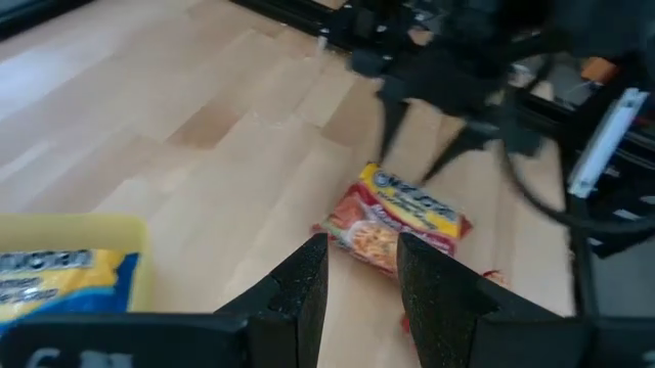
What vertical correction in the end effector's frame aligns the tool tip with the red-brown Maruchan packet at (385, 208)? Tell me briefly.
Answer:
Go 7.6 centimetres down.
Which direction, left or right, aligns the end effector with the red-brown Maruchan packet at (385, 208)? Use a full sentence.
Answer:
In the photo, the red-brown Maruchan packet at (385, 208) is found to the right of the gripper.
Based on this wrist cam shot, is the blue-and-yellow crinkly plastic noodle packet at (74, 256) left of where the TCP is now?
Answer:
Yes
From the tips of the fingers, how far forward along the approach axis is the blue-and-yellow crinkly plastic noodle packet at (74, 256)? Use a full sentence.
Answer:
The approach depth from the fingertips to the blue-and-yellow crinkly plastic noodle packet at (74, 256) is about 10.3 centimetres.
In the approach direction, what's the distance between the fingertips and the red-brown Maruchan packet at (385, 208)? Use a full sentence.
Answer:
To be level with the red-brown Maruchan packet at (385, 208), the gripper must still advance 20.7 centimetres.
